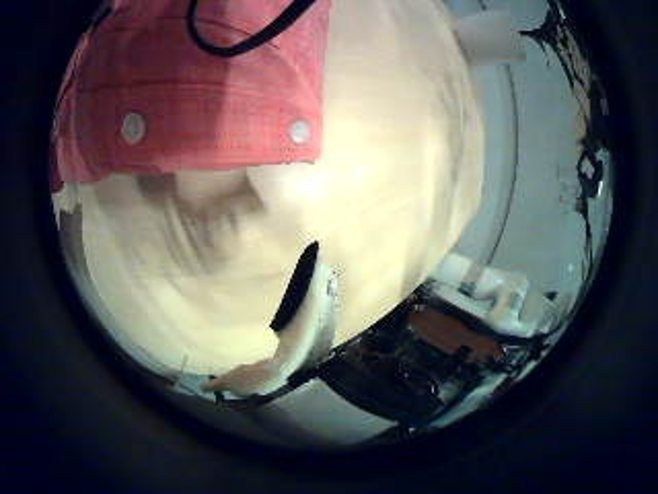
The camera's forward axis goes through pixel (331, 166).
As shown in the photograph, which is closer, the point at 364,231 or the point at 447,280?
the point at 364,231

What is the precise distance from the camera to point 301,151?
0.284ft

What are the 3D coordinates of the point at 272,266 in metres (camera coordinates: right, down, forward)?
(-0.049, 0.082, 0.110)

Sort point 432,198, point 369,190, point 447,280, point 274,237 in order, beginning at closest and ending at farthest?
point 274,237 → point 369,190 → point 432,198 → point 447,280

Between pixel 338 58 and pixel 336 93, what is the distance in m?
0.034

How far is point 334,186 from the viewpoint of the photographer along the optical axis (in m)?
0.130

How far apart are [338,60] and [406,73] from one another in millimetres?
101

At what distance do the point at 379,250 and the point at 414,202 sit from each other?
8.0cm

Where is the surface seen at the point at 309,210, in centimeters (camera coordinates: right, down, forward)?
(-1.8, 3.5, 12.1)

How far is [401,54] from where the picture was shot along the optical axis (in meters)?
0.159

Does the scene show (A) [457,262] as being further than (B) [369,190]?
Yes

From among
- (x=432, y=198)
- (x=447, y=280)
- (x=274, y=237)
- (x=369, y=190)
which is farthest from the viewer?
(x=447, y=280)

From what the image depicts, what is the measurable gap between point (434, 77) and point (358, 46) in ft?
0.537

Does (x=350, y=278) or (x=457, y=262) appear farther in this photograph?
(x=457, y=262)

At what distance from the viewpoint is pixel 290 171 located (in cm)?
11.1

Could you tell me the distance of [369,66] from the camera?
0.445ft

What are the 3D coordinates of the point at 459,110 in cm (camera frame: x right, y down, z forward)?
(27.8, -12.3, 26.4)

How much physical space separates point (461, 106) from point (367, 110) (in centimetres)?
30.7

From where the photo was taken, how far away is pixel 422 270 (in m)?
0.256

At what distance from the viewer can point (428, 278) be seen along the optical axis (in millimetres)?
355

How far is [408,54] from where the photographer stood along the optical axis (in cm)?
16.5

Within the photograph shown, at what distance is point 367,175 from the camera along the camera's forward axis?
147 millimetres

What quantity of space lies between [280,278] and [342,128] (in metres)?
0.142
